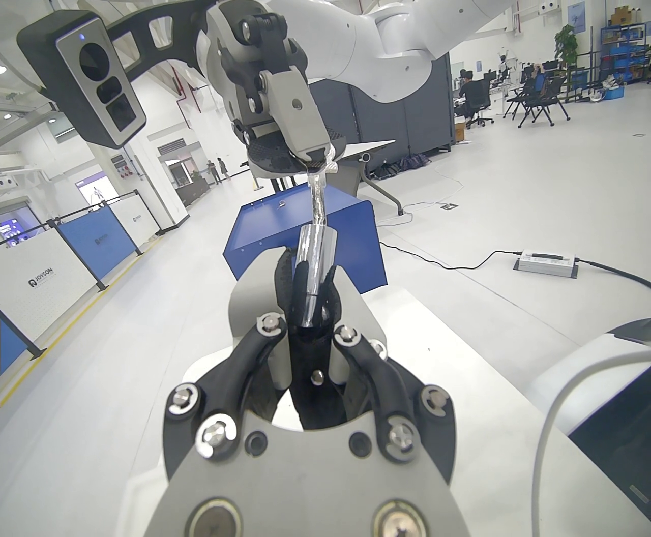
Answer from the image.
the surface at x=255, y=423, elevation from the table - 339 mm
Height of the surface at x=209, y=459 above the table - 342 mm
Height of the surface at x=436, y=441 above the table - 321 mm
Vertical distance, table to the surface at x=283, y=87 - 422 mm
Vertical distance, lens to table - 396 mm
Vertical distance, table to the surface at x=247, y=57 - 444 mm
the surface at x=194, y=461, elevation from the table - 341 mm
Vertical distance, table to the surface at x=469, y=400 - 0 mm
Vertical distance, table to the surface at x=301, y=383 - 310 mm
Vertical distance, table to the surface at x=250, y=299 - 350 mm
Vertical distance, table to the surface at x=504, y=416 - 0 mm
